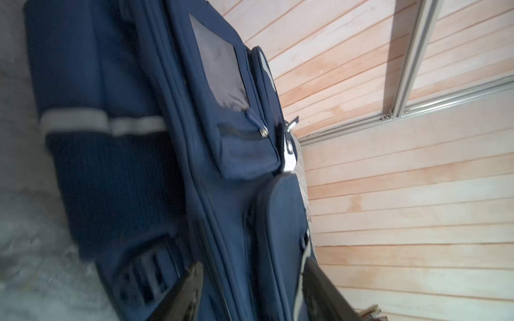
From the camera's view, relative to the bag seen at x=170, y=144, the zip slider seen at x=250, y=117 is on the right.
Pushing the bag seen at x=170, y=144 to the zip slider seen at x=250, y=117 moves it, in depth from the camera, farther
